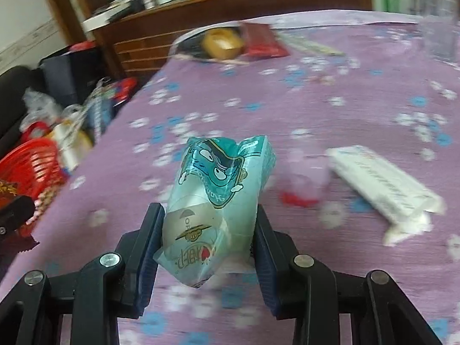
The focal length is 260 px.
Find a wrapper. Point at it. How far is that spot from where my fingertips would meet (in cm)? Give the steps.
Where the fingertips would meet: pixel (206, 213), depth ≈ 12.9 cm
Wrapper: pixel (221, 178), depth ≈ 11.1 cm
Ahead = object depth - fingertip depth = 11.1 - 12.9 = -1.8 cm
Right of the fingertips ≈ 0.6 cm
Down from the fingertips ≈ -2.1 cm
Total distance = √(ahead² + right² + down²) = √((-1.8)² + 0.6² + (-2.1)²) = 2.8 cm
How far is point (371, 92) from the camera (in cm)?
31.6
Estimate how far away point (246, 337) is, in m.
0.149
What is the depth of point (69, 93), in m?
1.110
